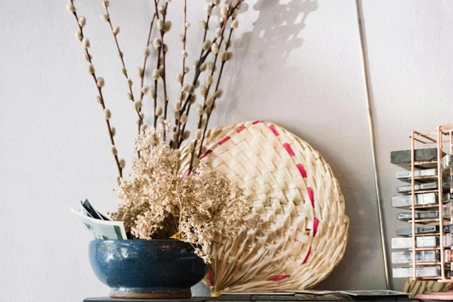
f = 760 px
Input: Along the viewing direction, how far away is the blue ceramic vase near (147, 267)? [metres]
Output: Its depth is about 1.094m.
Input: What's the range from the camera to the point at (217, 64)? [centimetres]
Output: Roughly 135.6cm from the viewpoint.
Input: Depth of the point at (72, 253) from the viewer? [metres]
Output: About 1.356m from the camera.
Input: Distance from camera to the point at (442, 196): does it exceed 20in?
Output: yes
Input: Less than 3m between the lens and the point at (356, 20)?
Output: yes
